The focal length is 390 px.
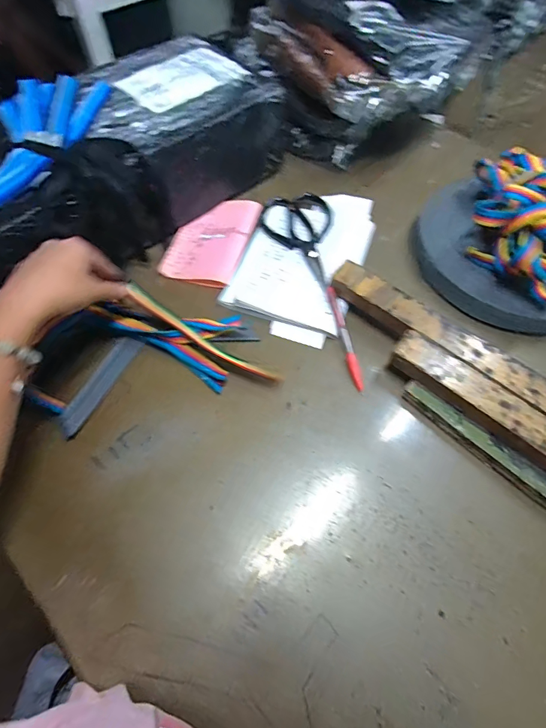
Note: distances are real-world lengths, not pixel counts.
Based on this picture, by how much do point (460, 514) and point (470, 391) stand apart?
118mm

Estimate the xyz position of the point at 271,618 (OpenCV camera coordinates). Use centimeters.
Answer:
(-0.1, 21.9, 33.8)

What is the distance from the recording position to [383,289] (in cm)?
45.4

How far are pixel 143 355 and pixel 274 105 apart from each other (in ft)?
1.231

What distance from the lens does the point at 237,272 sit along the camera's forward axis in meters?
0.509

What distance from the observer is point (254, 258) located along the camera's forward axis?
517mm

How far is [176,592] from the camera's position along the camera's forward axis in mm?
350

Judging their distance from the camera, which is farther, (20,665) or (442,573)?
(20,665)

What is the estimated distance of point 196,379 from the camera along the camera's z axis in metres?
0.439

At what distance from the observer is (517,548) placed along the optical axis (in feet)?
1.181

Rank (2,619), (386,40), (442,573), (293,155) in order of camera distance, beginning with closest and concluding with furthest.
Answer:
(442,573) → (2,619) → (386,40) → (293,155)

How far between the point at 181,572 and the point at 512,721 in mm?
288

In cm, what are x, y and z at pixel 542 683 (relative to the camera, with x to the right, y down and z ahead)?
(21.5, 25.6, 31.4)

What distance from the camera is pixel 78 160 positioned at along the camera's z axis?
40.5 centimetres

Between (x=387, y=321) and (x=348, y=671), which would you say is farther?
(x=387, y=321)

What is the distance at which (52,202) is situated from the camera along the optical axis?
16.17 inches

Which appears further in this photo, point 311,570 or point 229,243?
point 229,243

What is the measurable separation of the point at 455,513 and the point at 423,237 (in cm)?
34.4

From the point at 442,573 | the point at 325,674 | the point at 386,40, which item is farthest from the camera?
the point at 386,40

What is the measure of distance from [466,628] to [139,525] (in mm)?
303

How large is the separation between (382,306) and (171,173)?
0.300 meters

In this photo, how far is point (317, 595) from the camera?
1.127 feet

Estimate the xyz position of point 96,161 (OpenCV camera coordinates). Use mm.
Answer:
(-187, -214, 416)
